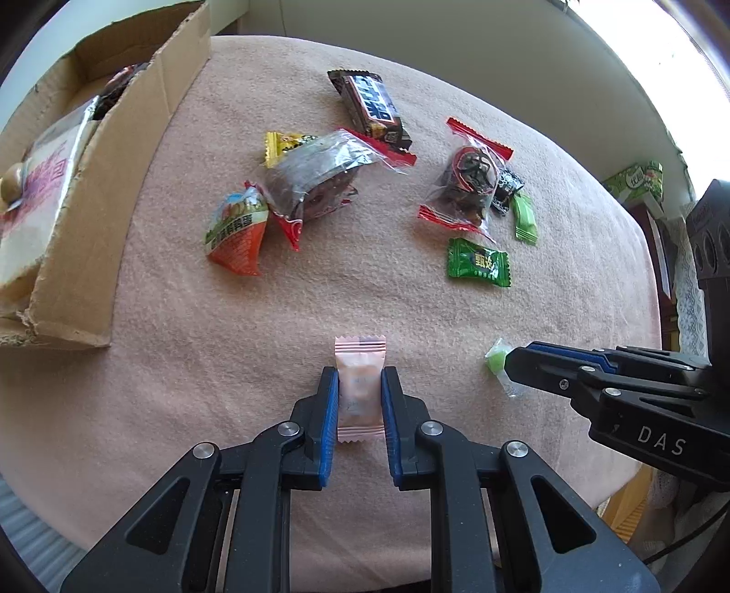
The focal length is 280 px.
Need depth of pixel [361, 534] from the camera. 0.111 meters.
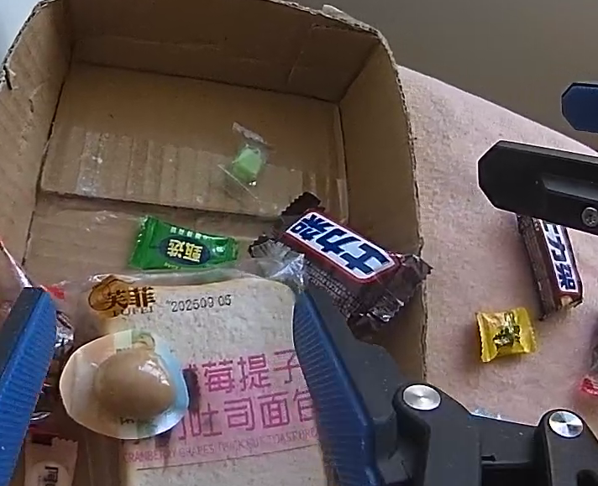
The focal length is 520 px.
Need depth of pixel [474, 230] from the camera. 0.291 meters.
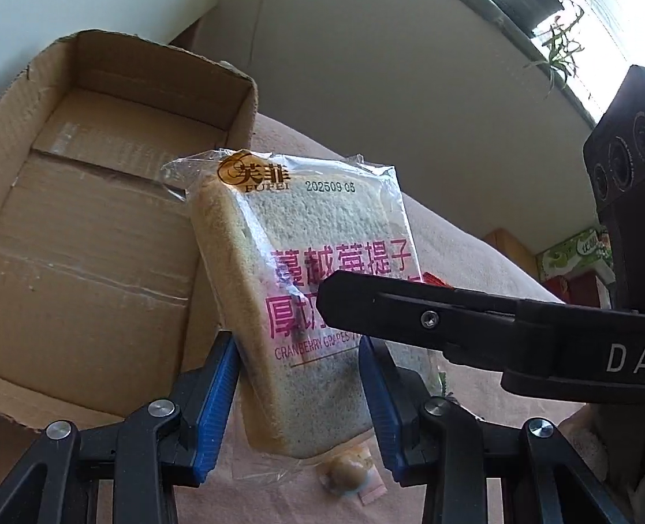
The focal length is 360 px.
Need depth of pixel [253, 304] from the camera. 0.106 meters.
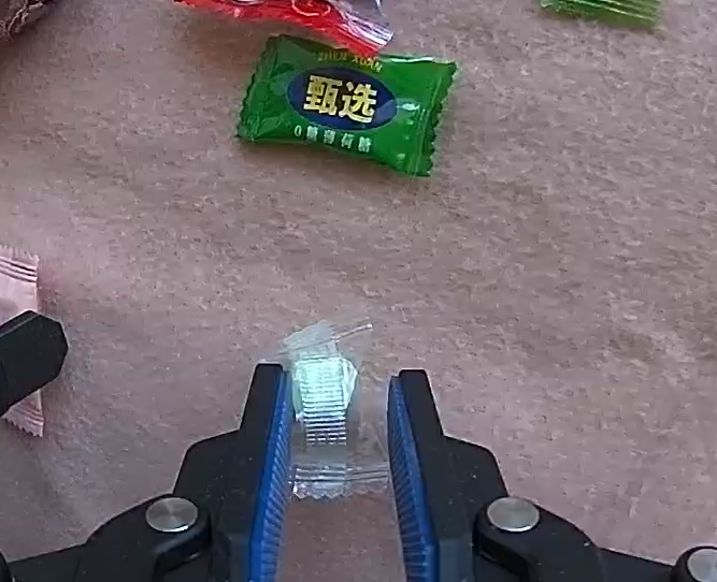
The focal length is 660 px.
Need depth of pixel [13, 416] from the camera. 0.167 meters.
